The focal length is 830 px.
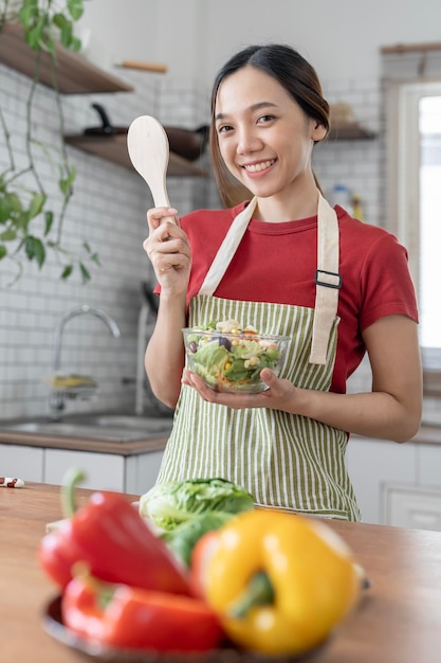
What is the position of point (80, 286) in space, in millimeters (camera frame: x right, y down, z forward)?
(-624, -201, 3703)

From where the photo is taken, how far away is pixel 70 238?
3.60 metres

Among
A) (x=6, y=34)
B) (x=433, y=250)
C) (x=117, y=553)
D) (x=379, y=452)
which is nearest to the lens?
(x=117, y=553)

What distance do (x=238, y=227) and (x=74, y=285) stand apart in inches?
80.6

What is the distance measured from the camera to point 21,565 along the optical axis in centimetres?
102

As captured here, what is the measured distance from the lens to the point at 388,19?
415 centimetres

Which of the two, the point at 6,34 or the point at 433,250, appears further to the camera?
the point at 433,250

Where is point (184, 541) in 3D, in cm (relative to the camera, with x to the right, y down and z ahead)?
(-3, 20, 80)

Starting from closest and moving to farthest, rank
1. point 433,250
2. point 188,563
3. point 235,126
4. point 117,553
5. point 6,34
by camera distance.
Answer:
point 117,553
point 188,563
point 235,126
point 6,34
point 433,250

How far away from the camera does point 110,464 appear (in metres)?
2.68

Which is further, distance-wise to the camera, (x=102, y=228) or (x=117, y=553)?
(x=102, y=228)

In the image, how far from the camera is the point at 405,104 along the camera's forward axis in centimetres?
416

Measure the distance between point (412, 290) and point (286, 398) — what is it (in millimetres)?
393

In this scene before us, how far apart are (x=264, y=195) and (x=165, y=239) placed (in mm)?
231

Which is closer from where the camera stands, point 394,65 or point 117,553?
point 117,553

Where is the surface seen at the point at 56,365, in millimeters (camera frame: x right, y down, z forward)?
(-668, 140, 3375)

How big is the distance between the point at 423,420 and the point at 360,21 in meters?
2.03

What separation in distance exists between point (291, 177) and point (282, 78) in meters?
0.19

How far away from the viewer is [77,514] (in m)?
0.68

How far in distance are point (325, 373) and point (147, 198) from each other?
9.34ft

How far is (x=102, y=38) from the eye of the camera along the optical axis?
383cm

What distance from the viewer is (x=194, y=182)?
427 centimetres

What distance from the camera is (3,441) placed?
9.20 feet
